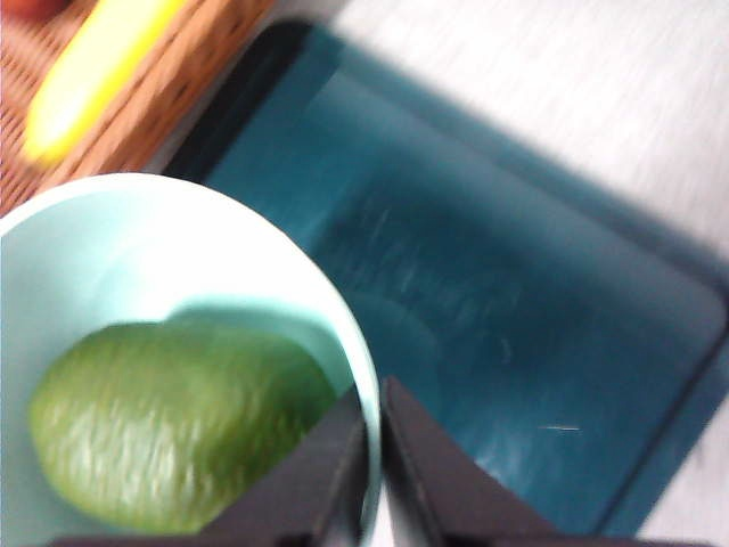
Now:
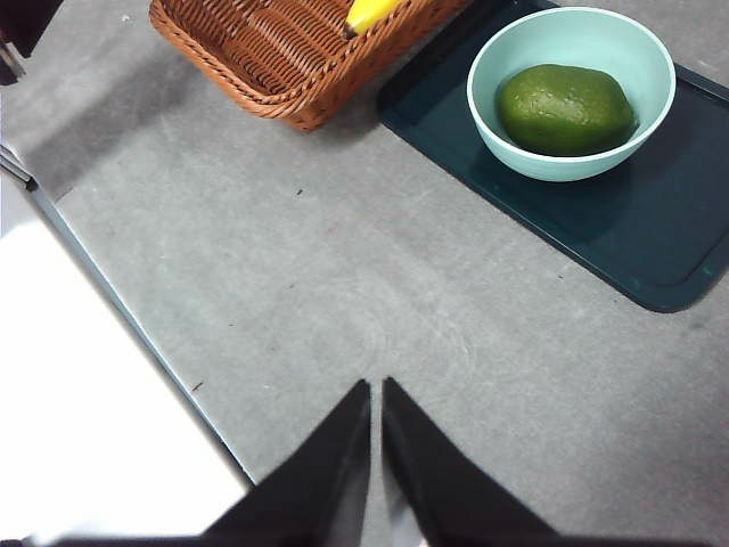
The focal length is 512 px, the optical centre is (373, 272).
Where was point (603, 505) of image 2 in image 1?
out of view
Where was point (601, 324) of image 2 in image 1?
out of view
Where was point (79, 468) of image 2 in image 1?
out of view
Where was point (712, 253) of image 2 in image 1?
[622, 511]
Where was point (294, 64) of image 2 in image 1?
out of view
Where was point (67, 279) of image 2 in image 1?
out of view
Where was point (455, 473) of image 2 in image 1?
on the gripper
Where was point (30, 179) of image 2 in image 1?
out of view
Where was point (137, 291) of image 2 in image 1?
out of view
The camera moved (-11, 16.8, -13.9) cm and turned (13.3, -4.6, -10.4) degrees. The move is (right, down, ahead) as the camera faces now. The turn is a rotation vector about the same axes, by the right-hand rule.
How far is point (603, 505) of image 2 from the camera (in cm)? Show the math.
In image 1: out of view, so can't triangulate
Estimated depth ~ 27.4 cm
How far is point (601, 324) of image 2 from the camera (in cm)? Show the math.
In image 1: out of view, so can't triangulate
Estimated depth ~ 31.0 cm
